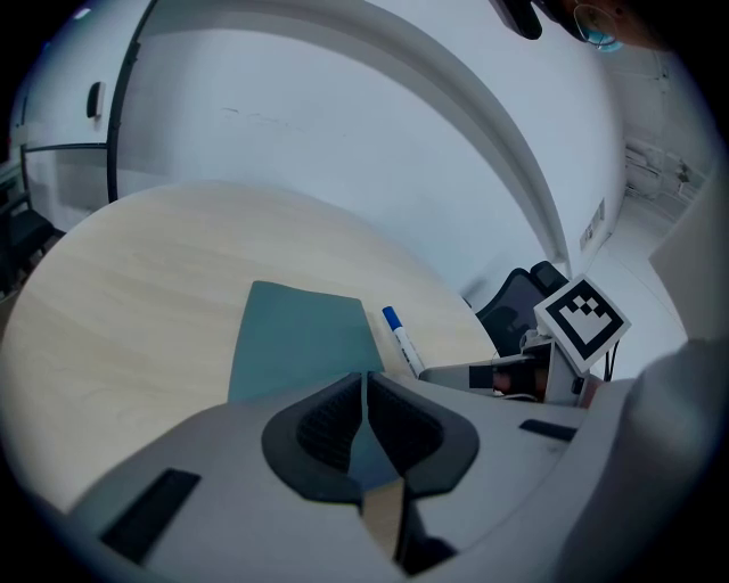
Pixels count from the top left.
Guess how far the teal notebook at (302,336) is from the lens. Report lengths in cm. Leave out the unit. -> 17.9
Say the depth of the spot at pixel (410,252). Report lengths in cm. Leave out the unit. -> 72.1
What's the camera's distance to the spot at pixel (220,207)? Report lengths in cm. Leave out the unit. -> 30.7
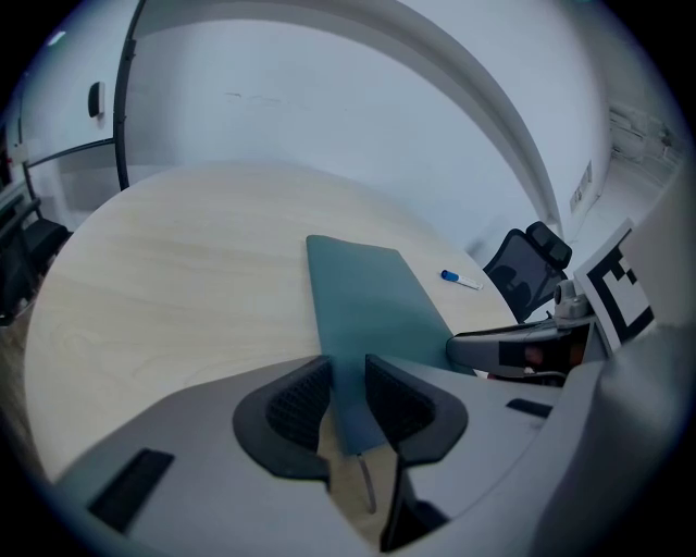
Guess how far the pen at (460,280) is from the lens. Report lengths in cm. Leave out the unit. -> 31.8
Say the depth of the book at (370,304). Report lengths in cm. Leave out the unit. -> 16.9
What's the camera's distance to the spot at pixel (218,183)? Report lengths in cm. Leave out the unit. -> 28.2
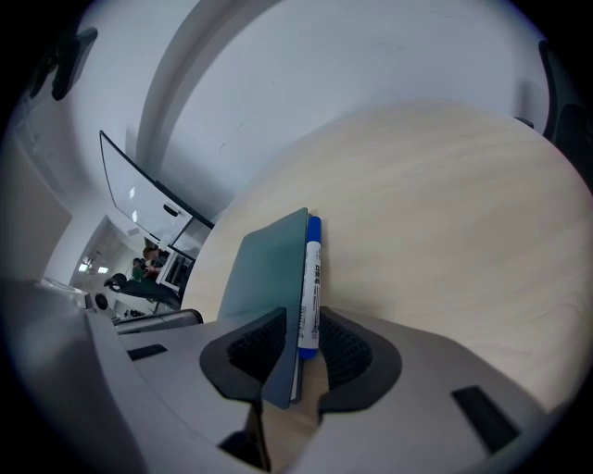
Guess how far the blue-capped white marker pen at (308,279) is from the lens. Report lengths in cm. Leave out the unit. -> 12.7
Say the depth of the spot at pixel (304,262). Report lengths in cm. Leave out the unit. -> 14.7
What's the camera's distance to the spot at pixel (224,225)? Report lengths in cm. Leave out the unit. -> 49.5
